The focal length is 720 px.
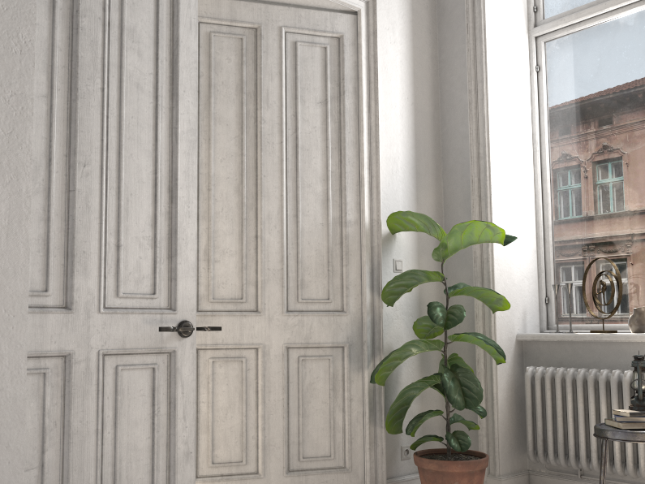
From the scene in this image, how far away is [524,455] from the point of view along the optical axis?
4.29m

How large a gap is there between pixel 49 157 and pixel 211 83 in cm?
122

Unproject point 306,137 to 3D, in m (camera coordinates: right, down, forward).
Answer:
(-0.09, -0.59, 4.07)

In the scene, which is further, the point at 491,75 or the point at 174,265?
the point at 491,75

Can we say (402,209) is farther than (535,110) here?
No

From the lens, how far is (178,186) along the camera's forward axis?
131 inches

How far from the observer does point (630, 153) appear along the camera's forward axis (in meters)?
4.23

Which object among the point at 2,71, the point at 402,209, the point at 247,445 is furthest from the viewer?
the point at 402,209

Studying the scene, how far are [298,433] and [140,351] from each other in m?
1.14

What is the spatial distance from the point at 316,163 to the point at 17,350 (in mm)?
1956

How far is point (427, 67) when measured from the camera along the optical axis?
4.61 m

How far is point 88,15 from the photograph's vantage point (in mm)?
3113

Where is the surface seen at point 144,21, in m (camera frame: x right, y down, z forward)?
(-0.82, -1.02, 3.32)

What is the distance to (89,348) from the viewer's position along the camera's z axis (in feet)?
9.73

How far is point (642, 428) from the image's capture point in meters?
3.26

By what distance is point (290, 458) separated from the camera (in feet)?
12.6

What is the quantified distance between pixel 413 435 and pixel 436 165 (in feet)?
5.62

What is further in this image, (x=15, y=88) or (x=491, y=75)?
(x=491, y=75)

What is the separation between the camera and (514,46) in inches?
182

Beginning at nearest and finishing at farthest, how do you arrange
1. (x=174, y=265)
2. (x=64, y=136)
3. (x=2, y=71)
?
(x=2, y=71) → (x=64, y=136) → (x=174, y=265)

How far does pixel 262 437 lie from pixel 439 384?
1002mm

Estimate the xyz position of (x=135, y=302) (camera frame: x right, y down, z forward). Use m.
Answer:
(-0.83, 0.27, 3.15)

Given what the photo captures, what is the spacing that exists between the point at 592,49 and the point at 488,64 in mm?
642
